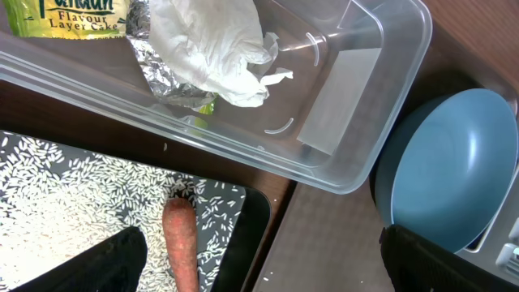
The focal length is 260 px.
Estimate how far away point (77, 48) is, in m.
0.179
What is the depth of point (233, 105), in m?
0.233
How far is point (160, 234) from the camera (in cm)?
23.4
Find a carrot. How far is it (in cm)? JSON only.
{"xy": [179, 216], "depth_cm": 21.1}
